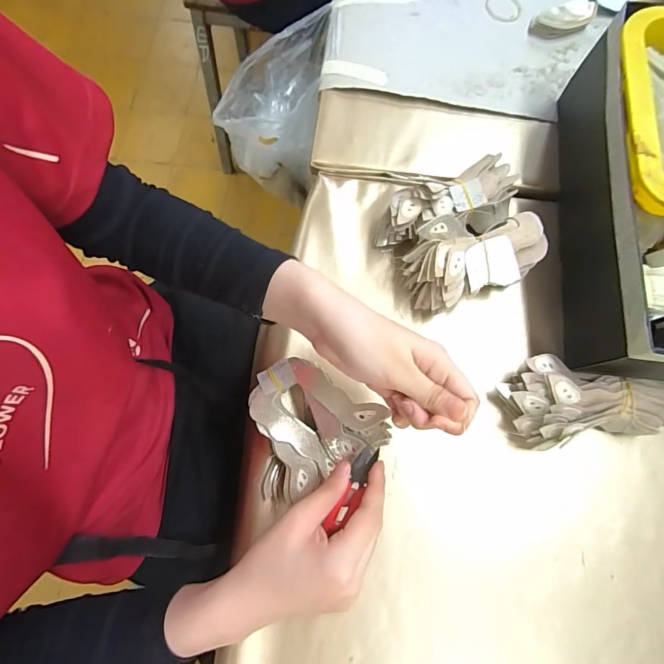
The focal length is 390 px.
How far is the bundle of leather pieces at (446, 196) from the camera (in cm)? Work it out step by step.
Opposite edges: (376, 235), (517, 179)
True span ≈ 15.9 cm
Apparent span = √((517 − 376)² + (235 − 179)²) = 152 px
Distance = focal length × true span / apparent span = 390 × 15.9 / 152 = 40.8 cm
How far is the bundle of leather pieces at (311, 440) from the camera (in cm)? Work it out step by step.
Opposite edges: (293, 357), (293, 504)
True span ≈ 13.5 cm
Apparent span = 504 − 357 = 147 px
Distance = focal length × true span / apparent span = 390 × 13.5 / 147 = 35.8 cm
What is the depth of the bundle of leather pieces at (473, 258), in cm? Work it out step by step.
Opposite edges: (402, 275), (544, 229)
True span ≈ 15.1 cm
Apparent span = √((544 − 402)² + (275 − 229)²) = 149 px
Distance = focal length × true span / apparent span = 390 × 15.1 / 149 = 39.5 cm
